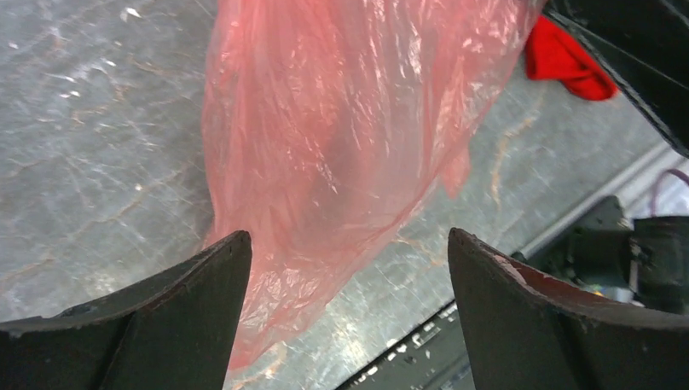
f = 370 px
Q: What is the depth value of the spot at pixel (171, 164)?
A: Around 10.6 in
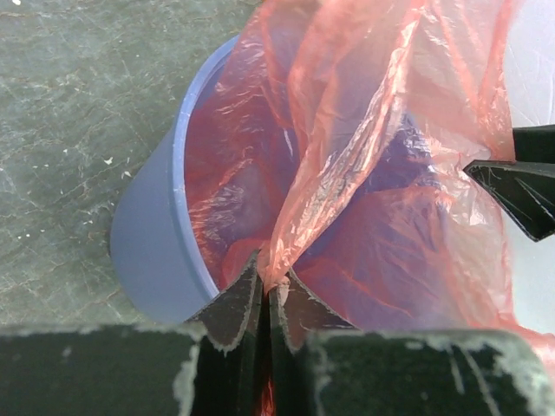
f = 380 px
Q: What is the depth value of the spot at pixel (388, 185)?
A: Around 12.0 in
